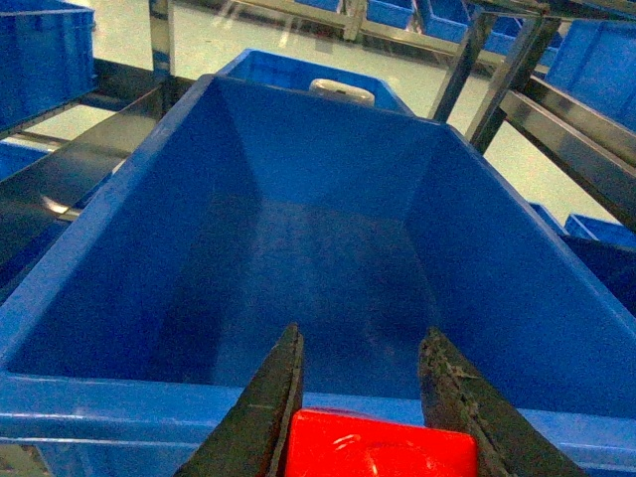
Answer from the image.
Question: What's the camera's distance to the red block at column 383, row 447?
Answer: about 0.065 meters

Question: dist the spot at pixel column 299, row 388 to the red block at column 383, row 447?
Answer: about 0.027 meters

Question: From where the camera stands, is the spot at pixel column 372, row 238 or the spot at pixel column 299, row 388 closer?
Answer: the spot at pixel column 299, row 388

